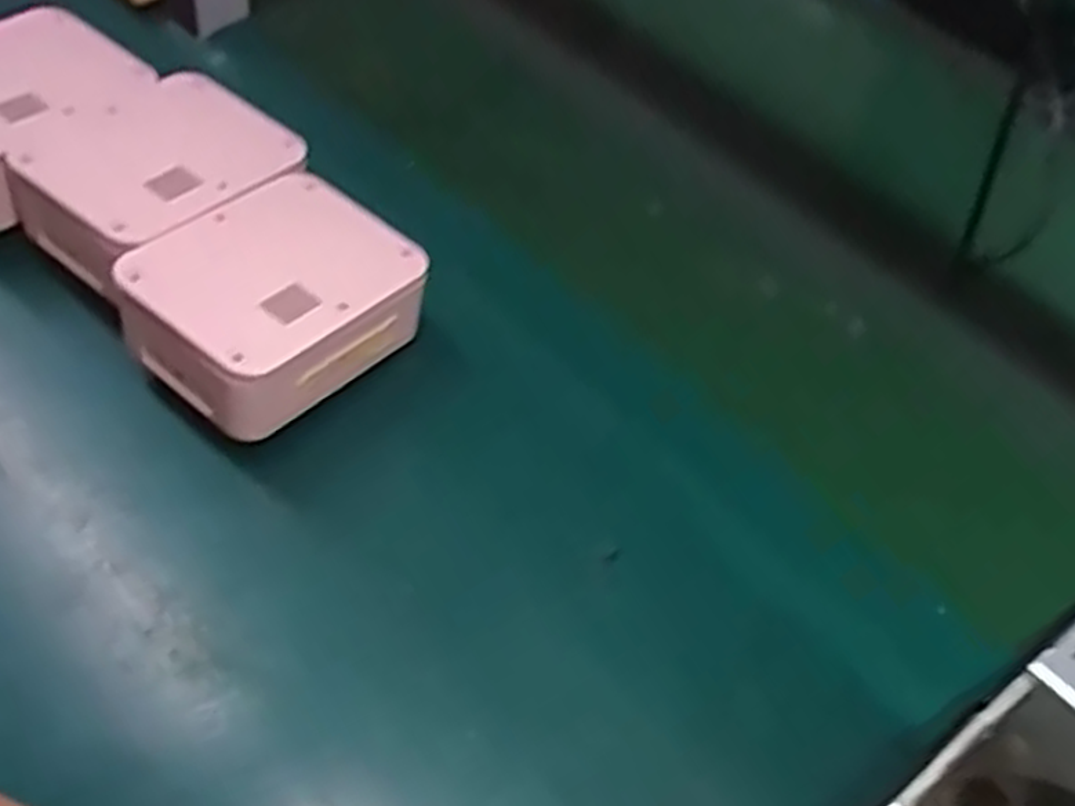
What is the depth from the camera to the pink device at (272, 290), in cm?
50.1
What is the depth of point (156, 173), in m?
0.51
